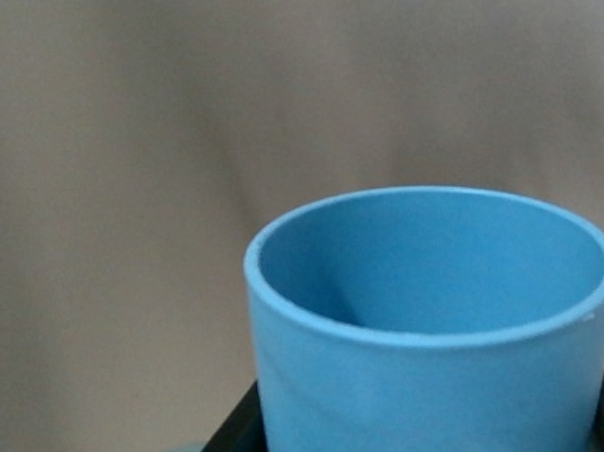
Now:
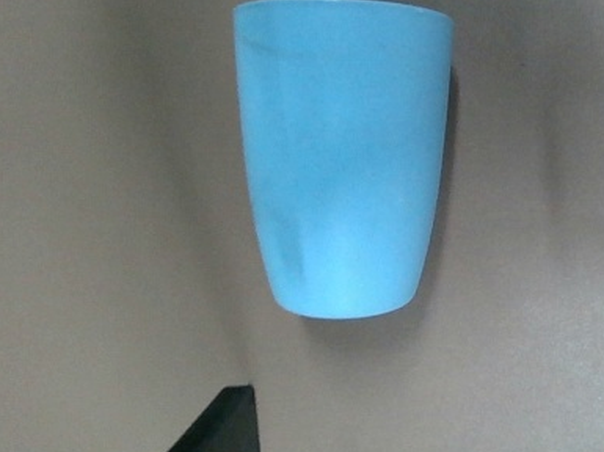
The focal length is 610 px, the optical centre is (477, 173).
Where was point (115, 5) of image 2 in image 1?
[178, 25]
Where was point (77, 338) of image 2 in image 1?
[202, 318]
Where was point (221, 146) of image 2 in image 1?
[288, 122]
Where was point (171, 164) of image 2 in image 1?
[249, 148]
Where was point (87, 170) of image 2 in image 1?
[182, 171]
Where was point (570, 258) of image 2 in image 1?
out of view
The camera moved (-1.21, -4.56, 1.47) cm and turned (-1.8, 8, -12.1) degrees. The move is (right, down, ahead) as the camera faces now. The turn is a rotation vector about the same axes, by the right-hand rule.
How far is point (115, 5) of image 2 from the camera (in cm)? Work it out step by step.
Same point in image 1: (178, 25)
Lens distortion: small
With the camera's turn undone = (178, 25) rotated by (1.8, -8, 12.1) degrees = (106, -83)
Disparity in y = -83 − 5 = -88 px
Pixels from centre = -83 − 173 = -256 px
Depth = (focal length × move down − pixels from centre × move ahead) ÷ disparity = (610 × (-4.56) − (-256) × 1.47) ÷ (-88) = (-2781.6 − (-376.32)) ÷ (-88) = -2405.28 ÷ (-88) = 27.3 cm
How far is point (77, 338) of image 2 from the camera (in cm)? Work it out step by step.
Same point in image 1: (202, 318)
Lens distortion: small
With the camera's turn undone = (202, 318) rotated by (1.8, -8, 12.1) degrees = (69, 234)
Disparity in y = 234 − 338 = -104 px
Pixels from centre = 234 − 173 = 61 px
Depth = (focal length × move down − pixels from centre × move ahead) ÷ disparity = (610 × (-4.56) − 61 × 1.47) ÷ (-104) = (-2781.6 − 89.67) ÷ (-104) = -2871.27 ÷ (-104) = 27.6 cm
